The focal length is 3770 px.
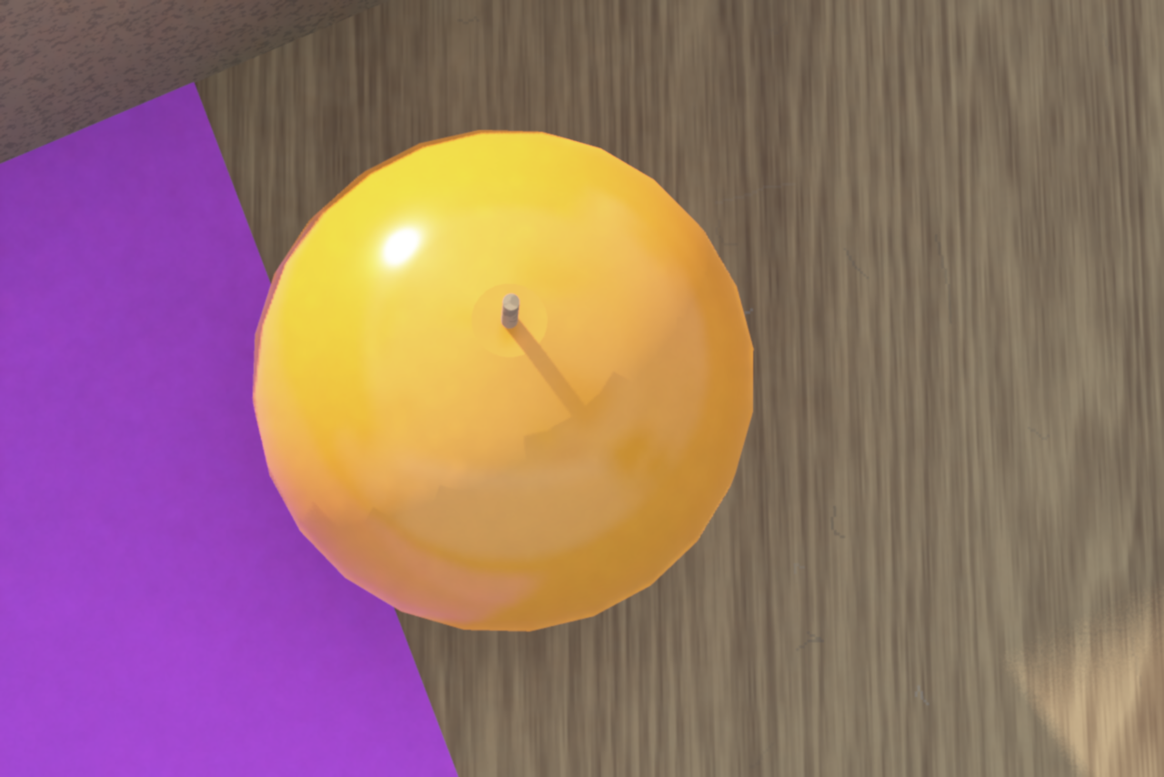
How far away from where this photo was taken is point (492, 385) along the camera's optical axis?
55.2 cm

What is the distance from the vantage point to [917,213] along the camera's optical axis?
0.637m

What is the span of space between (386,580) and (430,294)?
46 millimetres

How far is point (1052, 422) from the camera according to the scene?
62.9cm

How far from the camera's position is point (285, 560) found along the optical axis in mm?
617

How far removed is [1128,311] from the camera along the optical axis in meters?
0.634

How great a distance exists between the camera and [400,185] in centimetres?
56.9

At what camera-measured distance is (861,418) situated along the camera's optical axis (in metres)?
0.628

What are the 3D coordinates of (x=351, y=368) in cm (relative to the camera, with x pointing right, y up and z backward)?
(-3.4, 0.3, -55.7)

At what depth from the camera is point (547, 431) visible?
553mm

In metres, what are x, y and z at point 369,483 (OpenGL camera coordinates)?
(-0.031, -0.014, -0.559)

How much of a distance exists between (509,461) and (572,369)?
16 millimetres

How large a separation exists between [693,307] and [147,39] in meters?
0.106

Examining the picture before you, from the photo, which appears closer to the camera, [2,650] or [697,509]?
[697,509]

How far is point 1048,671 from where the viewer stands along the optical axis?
2.029 ft

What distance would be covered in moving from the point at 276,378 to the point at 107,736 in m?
0.076

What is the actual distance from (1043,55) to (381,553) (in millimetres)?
157

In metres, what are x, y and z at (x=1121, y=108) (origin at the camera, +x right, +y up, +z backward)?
(0.092, 0.048, -0.643)

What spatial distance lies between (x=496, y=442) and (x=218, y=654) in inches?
3.30

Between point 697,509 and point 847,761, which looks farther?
point 847,761

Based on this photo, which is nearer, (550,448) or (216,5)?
(550,448)
